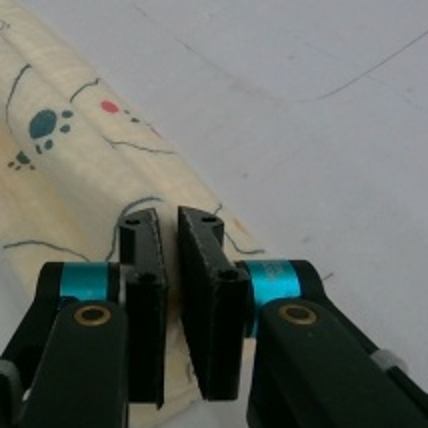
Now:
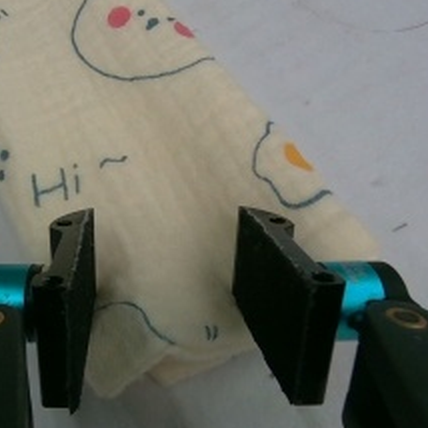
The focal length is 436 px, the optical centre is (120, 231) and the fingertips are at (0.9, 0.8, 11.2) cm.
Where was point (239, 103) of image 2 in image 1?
[191, 184]
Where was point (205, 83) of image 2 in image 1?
[165, 168]
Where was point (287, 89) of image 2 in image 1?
[228, 166]
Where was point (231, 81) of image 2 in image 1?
[185, 167]
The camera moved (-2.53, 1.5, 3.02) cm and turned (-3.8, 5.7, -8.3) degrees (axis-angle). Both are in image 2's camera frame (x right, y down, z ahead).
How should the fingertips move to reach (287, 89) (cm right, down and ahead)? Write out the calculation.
In image 1: (228, 166)
Lens distortion: small
Without the rotation = (228, 166) rotated by (3.8, -5.7, 8.3) degrees = (194, 151)
Shift in x = 194 - 287 = -93 px
Pixels from centre = 194 - 120 = 74 px
Depth = (focal length · move right - pixels from centre · move ahead) / shift = (436 · (-2.53) - 74 · 3.02) / (-93) = (-1103.08 - 223.48) / (-93) = -1326.56 / (-93) = 14.3 cm
Right of the camera = (x - centre x) · depth / focal length = (287 - 120) · 14.3 / 436 = 5.5 cm
Down from the camera = (y - centre y) · depth / focal length = (89 - 231) · 14.3 / 436 = -4.7 cm
Offset = (right, down, depth) - fingertips = (5.5, -4.7, 14.3) - (0.9, 0.8, 11.2) = (4.6, -5.5, 3.1) cm
Between the fingers? no
